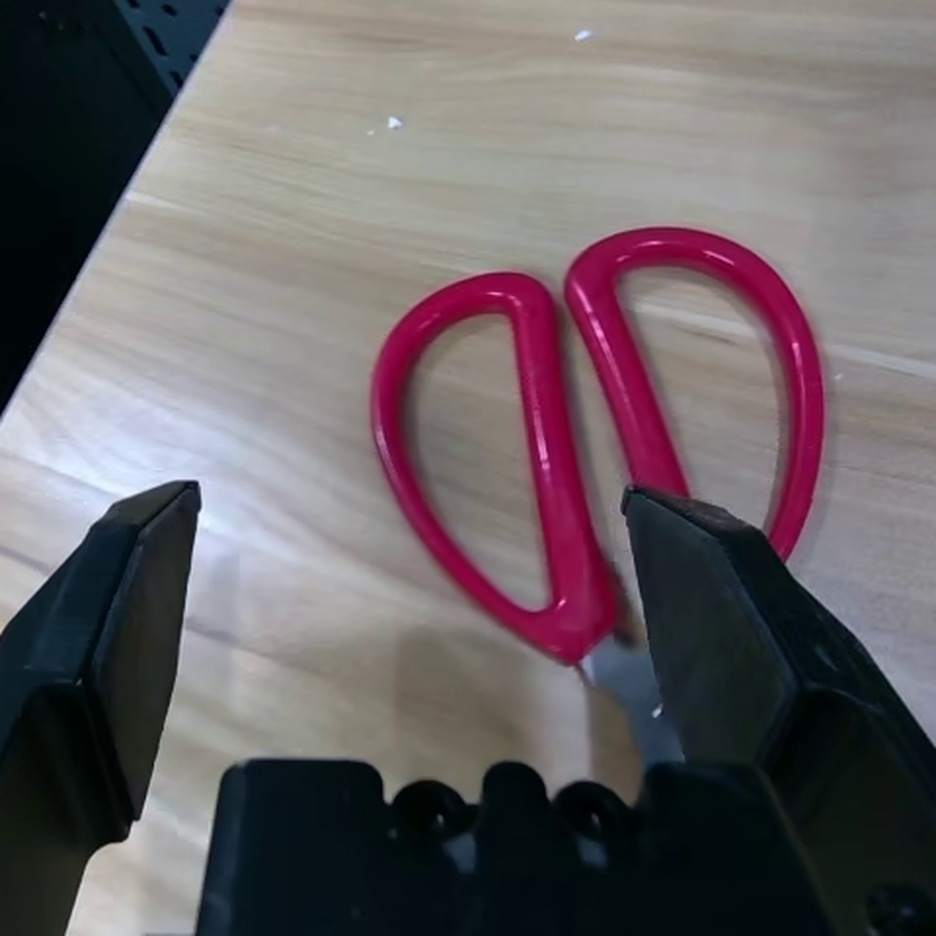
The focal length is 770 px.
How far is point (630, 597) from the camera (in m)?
0.146
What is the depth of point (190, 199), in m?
0.208
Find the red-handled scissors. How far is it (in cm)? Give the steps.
Location: (580, 615)
Edge pixels: (396, 497), (576, 458)
Size in the image = sqrt((576 - 396)^2 + (497 - 458)^2) = 184 px
Actual size: about 3.7 cm
Distance from the camera = focal length * actual size / size in the image = 770 * 3.7 / 184 = 15.5 cm
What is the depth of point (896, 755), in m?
0.070
